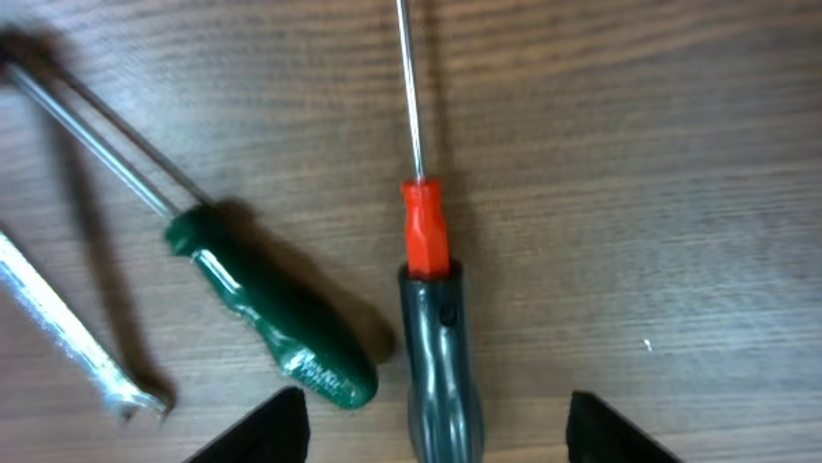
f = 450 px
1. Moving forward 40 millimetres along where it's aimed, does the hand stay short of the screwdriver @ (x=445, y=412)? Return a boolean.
false
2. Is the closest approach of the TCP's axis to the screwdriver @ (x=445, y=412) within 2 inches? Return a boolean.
true
